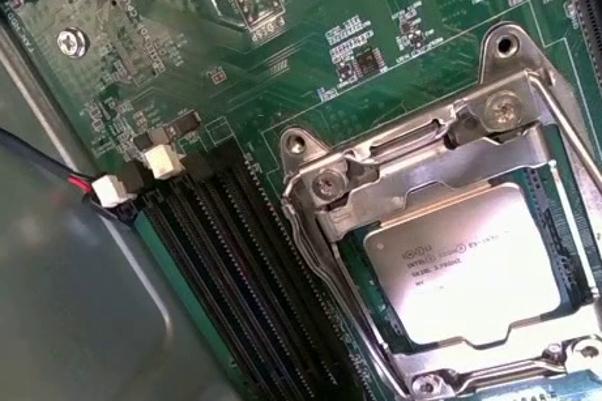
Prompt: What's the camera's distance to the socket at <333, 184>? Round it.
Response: About 14 cm.

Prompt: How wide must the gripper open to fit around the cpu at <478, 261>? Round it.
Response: About 4 cm.

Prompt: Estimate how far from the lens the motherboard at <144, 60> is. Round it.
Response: About 14 cm.

